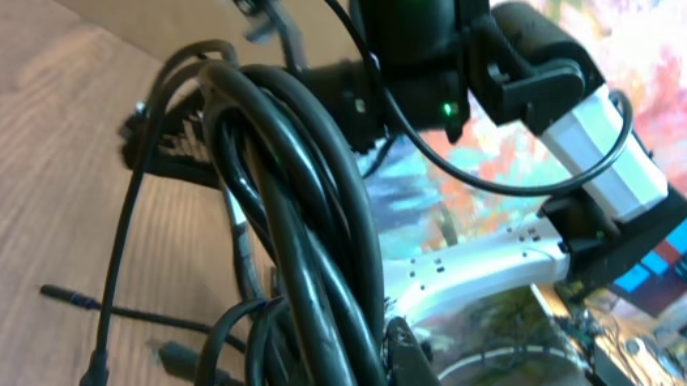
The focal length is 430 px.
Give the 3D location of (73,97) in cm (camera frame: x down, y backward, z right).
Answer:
(-13.1, -60.0, -36.7)

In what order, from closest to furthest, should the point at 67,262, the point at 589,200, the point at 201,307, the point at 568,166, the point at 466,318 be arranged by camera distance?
the point at 568,166
the point at 589,200
the point at 67,262
the point at 201,307
the point at 466,318

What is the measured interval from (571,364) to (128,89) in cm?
130.0

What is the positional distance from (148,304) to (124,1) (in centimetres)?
54.1

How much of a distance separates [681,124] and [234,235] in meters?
1.186

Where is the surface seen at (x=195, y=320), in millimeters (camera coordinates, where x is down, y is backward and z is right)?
(142, -487, -164)

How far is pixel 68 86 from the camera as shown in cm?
60.6

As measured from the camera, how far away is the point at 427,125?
10.84 inches

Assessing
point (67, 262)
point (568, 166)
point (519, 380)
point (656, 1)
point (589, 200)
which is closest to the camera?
point (568, 166)

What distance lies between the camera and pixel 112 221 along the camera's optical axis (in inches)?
19.91

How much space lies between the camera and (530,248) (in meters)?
0.422

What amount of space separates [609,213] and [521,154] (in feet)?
2.444

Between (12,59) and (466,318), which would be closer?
(12,59)

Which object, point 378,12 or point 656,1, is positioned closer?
point 378,12

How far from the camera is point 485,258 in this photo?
0.427 m

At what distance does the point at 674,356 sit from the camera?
1.850 meters

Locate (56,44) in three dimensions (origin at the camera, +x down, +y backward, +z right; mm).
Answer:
(-219, -648, -422)

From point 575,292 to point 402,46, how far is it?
156.3 centimetres

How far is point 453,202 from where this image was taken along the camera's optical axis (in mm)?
1187

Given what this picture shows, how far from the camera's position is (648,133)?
3.542ft

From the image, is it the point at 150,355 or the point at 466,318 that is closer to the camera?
the point at 150,355

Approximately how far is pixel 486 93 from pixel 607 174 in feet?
0.578

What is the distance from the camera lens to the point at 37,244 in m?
0.433
